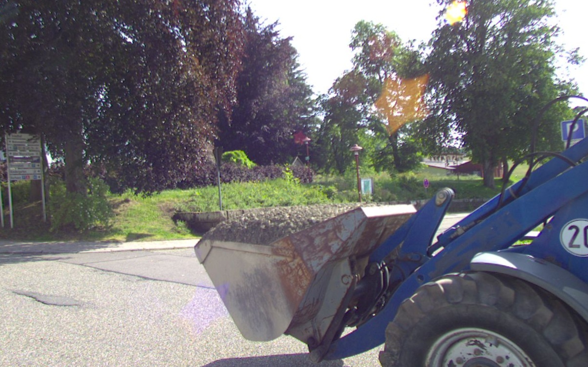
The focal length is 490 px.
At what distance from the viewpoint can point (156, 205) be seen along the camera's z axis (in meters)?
17.0

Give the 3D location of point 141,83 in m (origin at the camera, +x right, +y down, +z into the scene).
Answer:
(-3.78, -2.41, 11.80)

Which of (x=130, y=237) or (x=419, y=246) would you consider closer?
(x=419, y=246)

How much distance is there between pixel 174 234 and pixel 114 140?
334 cm

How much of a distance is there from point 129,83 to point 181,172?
9.16 ft

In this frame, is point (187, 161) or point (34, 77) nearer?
point (34, 77)

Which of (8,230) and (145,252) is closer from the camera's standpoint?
(145,252)

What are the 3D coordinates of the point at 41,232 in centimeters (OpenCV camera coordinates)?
(-707, 132, 1306)

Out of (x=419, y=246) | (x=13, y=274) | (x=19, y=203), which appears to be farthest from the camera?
(x=19, y=203)

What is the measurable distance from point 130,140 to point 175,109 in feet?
7.64

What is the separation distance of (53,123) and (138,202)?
20.7 feet

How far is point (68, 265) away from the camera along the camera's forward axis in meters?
8.97

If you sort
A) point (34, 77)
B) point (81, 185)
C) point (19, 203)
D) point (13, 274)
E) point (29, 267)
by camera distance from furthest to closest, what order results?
point (19, 203), point (81, 185), point (34, 77), point (29, 267), point (13, 274)

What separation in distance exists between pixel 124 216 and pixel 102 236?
208 centimetres

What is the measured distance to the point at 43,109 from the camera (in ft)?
35.5

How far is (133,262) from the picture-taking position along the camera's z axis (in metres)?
9.45

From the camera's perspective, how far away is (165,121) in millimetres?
12971

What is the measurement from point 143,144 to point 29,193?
6382 millimetres

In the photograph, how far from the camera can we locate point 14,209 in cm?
1560

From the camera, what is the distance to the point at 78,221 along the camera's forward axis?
1330cm

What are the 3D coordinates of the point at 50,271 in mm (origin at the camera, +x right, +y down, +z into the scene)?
(-4312, 1508, 8253)

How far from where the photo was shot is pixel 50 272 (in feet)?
26.9

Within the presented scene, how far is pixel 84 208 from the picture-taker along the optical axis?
43.4 feet
